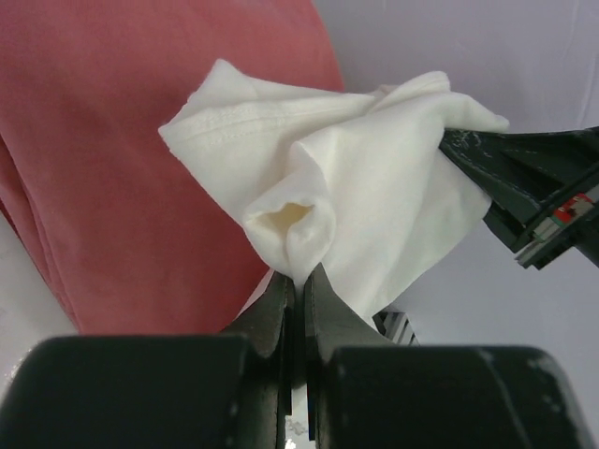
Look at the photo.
From where the camera sits, does the spot at (299, 327) lie nearer than the spot at (153, 99)?
=> yes
Let me know the depth of the spot at (308, 195). (Unit: centimeters) No need to be exact.
=> 13 cm
So which is further, the spot at (122, 49) or the spot at (548, 35)?
=> the spot at (548, 35)
If I drew a straight line from the spot at (153, 99) to the spot at (122, 49), how long would it be? (Unit: centimeters) No need to be exact.
=> 3 cm
For this image, determine the depth of the spot at (96, 175). (Unit: centimeters) No need to be exact.
=> 18 cm
